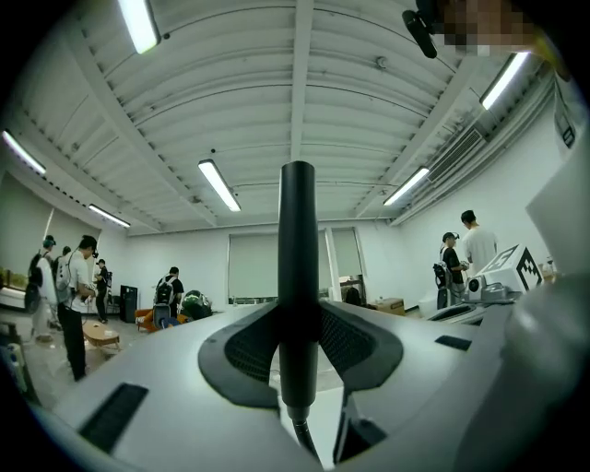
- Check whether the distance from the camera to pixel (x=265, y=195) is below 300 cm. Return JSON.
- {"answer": true}
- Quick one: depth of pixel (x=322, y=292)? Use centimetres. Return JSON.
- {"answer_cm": 319.1}
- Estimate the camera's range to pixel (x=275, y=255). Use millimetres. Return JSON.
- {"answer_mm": 3320}
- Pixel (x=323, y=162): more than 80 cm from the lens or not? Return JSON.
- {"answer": true}
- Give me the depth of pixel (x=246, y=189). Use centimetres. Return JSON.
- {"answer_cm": 226.8}
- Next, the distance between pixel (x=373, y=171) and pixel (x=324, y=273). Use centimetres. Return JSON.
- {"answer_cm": 246.4}
